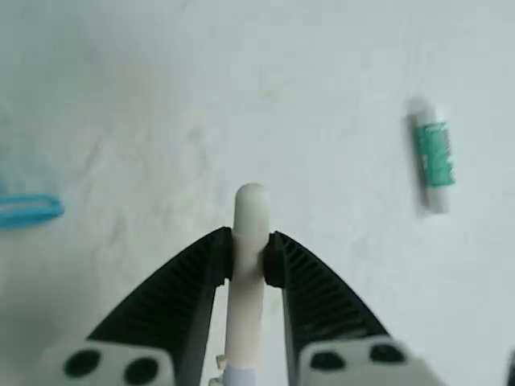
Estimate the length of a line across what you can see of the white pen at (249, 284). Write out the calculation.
Real size: about 1.3 cm
Opposite edges: (230, 283), (263, 286)
Size in pixels = sqrt((263 - 230)^2 + (286 - 283)^2) = 33 px
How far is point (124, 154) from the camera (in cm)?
26.1
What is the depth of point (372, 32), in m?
0.276
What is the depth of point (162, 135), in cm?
26.2
